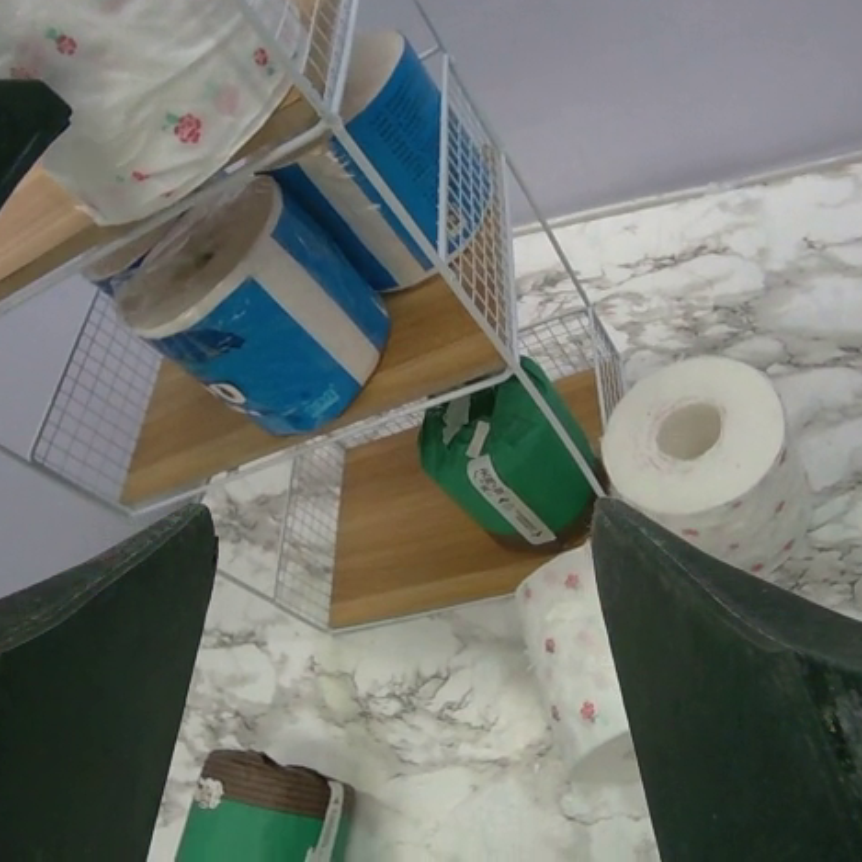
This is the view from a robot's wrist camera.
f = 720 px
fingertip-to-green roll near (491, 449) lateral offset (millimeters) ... 50 to the right
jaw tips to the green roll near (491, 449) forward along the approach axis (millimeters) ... 221
